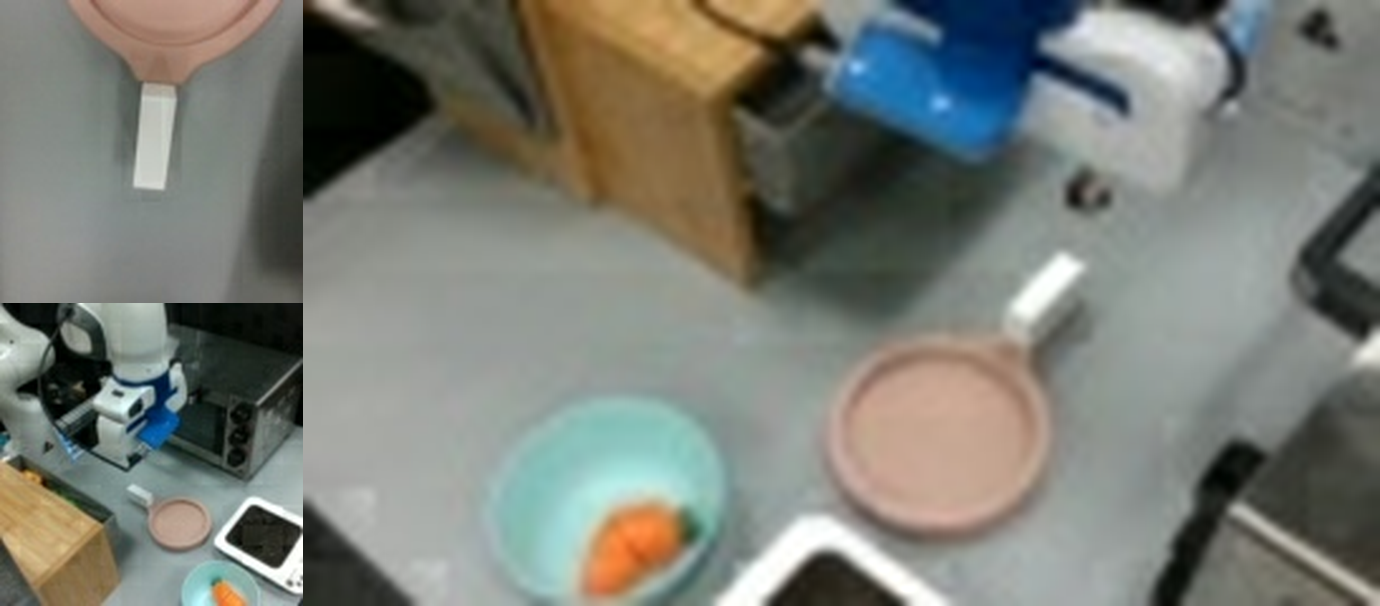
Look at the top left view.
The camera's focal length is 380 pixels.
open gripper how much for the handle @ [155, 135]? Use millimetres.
Roughly 19 mm.
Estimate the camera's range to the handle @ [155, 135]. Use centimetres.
Roughly 21.6 cm.
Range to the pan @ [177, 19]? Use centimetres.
Roughly 22.4 cm.
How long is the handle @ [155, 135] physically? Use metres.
Roughly 0.061 m.
